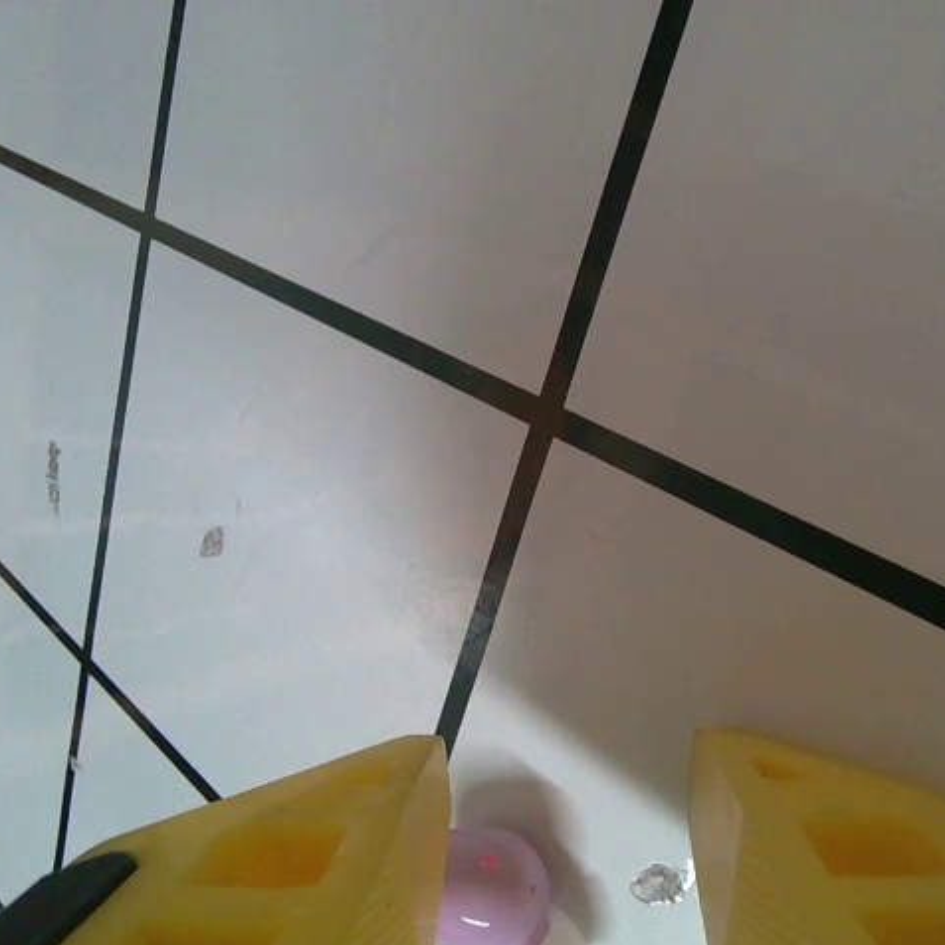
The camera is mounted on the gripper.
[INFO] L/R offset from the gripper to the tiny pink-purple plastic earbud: Left: 0.9 cm
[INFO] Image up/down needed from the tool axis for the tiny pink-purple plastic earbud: Down
